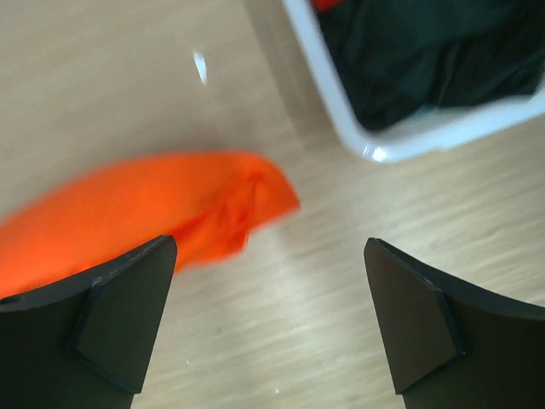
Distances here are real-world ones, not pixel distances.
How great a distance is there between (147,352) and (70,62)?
0.36 metres

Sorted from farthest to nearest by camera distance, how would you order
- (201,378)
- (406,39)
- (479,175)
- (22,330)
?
(201,378) → (479,175) → (406,39) → (22,330)

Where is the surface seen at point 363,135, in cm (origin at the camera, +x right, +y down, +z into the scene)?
(6.4, -4.9, 23.8)

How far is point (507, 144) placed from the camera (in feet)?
1.08

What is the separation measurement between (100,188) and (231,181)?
0.442 ft

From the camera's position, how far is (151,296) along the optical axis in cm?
12.2

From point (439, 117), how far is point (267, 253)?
0.20 m

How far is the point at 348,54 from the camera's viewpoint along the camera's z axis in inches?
10.23

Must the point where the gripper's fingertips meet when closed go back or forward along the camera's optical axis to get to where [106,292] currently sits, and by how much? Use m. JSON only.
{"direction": "back", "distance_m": 0.060}

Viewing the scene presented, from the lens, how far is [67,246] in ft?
1.11

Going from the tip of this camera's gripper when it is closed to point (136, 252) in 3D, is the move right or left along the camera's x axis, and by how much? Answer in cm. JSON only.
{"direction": "left", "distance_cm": 4.6}

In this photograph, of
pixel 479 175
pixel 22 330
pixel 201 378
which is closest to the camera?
pixel 22 330

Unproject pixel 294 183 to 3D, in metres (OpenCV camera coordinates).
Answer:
(0.021, -0.021, 0.346)

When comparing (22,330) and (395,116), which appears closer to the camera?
(22,330)

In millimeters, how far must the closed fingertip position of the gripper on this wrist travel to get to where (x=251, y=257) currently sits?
208

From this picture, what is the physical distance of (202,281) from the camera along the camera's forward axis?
1.175 ft

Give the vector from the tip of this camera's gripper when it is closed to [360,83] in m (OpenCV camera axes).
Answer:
(0.072, -0.114, 0.115)

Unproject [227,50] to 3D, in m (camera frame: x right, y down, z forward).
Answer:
(-0.048, -0.159, 0.344)

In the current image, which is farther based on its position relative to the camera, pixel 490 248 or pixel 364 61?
pixel 490 248

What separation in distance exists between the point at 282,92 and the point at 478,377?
0.31 metres

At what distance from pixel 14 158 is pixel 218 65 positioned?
0.25 metres

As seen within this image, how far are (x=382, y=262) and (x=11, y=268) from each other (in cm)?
38.3

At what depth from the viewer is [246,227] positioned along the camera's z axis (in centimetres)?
34.0

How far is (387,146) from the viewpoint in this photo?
238 millimetres

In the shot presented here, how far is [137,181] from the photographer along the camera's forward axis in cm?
33.3

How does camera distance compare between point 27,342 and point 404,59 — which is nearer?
point 27,342

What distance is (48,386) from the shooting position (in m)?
0.07
